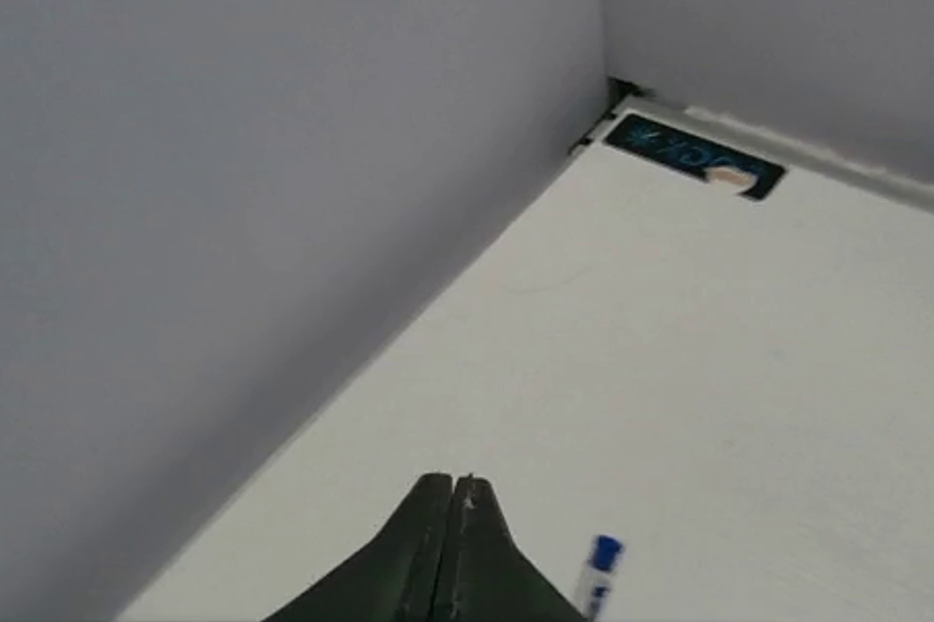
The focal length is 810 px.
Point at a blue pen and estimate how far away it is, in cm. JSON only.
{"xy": [598, 571], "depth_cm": 35.3}
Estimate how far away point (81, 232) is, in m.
0.32
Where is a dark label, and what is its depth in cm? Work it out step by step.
Pixel: (691, 156)
Edge pixels: (614, 128), (773, 185)
Apparent span = sqrt((773 - 614)**2 + (185 - 128)**2) = 169 px
True span ~ 10.7 cm
Distance from the camera = focal length * true span / apparent span = 810 * 10.7 / 169 = 51.3 cm
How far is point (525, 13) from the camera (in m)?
0.47
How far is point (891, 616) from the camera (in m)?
0.32
